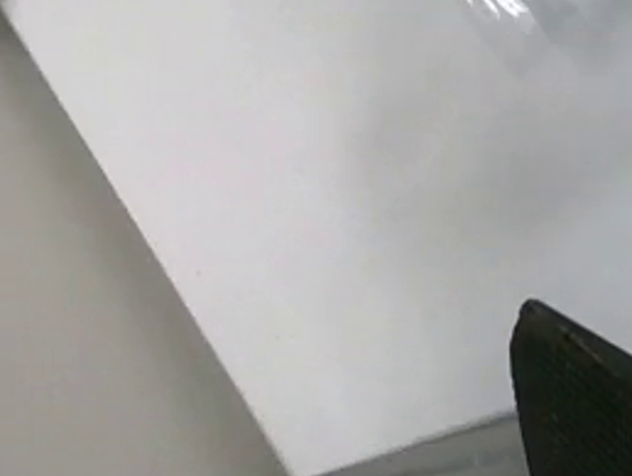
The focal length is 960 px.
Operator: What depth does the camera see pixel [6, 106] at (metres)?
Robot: Depth: 1.091 m.
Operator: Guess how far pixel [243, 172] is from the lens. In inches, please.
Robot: It's 32.2 in away.
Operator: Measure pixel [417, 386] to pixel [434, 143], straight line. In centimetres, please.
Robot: Estimated: 22.9 cm.
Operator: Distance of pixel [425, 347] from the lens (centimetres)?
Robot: Pixel [425, 347] sits about 72.2 cm away.
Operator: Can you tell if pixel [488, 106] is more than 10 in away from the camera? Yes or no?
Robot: Yes.
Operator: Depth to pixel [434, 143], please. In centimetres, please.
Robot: I'd say 60.8 cm.
